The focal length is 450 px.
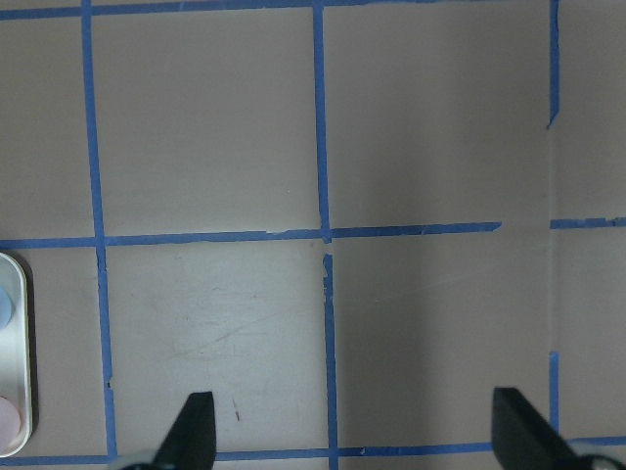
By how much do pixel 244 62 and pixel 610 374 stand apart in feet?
1.685

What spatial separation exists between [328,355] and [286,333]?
0.051m

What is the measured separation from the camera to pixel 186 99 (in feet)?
1.552

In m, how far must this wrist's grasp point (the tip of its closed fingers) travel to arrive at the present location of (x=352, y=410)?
0.358

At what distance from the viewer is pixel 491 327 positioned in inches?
19.13

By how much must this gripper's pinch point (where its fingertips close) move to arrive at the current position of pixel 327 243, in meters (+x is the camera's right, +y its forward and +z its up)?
(0.000, 0.321, 0.051)

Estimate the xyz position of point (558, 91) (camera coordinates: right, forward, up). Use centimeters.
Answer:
(25.3, 47.1, 15.1)

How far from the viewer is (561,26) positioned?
1.533 ft

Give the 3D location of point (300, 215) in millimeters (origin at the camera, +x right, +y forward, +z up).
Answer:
(-16, 480, 22)

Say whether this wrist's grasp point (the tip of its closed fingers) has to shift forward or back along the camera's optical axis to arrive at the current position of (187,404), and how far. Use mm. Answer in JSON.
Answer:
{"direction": "back", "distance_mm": 23}

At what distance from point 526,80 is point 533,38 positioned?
43 millimetres

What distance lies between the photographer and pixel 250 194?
47.9 cm

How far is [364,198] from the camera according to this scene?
18.84 inches

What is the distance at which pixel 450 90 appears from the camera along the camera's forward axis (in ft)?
1.548

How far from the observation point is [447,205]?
0.479 metres

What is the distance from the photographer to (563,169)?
1.561 feet

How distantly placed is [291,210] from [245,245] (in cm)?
6.2

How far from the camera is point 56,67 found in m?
0.471

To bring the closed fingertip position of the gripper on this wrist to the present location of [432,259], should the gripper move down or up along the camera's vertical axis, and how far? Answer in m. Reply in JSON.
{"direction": "up", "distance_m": 0.033}

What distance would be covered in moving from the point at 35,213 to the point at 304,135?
0.297 meters

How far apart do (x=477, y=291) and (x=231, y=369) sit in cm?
27.7

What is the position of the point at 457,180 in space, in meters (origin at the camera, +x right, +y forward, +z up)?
(0.149, 0.477, 0.059)
